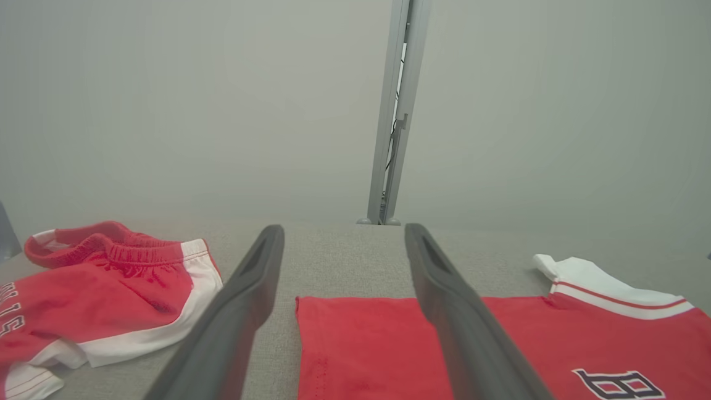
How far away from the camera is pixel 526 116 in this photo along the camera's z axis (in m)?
0.681

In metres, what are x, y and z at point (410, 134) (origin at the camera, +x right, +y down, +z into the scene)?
(0.124, -0.145, 0.690)

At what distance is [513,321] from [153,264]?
330 mm

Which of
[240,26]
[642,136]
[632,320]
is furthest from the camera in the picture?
[642,136]

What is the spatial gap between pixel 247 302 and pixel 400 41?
64.5cm

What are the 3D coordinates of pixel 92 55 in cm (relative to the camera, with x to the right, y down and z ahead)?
(-52.4, -28.9, 58.1)

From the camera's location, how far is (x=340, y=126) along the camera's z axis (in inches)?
26.20

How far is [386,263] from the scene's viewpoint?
13.91 inches

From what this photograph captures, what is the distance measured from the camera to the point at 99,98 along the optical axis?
0.612 m

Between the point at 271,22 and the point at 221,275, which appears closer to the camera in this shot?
the point at 221,275

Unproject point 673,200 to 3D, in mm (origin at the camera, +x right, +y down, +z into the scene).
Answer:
(837, 1, 775)

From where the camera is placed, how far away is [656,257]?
452 millimetres

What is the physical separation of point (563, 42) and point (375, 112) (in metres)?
0.408

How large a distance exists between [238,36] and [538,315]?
0.659 metres

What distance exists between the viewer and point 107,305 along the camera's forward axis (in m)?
0.211

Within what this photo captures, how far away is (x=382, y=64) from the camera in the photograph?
0.620 meters

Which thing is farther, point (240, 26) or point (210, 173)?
point (210, 173)

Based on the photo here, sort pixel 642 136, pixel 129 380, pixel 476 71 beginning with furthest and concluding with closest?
pixel 642 136 > pixel 476 71 > pixel 129 380

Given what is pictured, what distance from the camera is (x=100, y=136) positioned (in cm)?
64.2

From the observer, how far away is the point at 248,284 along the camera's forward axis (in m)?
0.077

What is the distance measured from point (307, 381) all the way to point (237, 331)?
152 millimetres

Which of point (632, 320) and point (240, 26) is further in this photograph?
point (240, 26)

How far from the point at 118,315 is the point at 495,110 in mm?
724
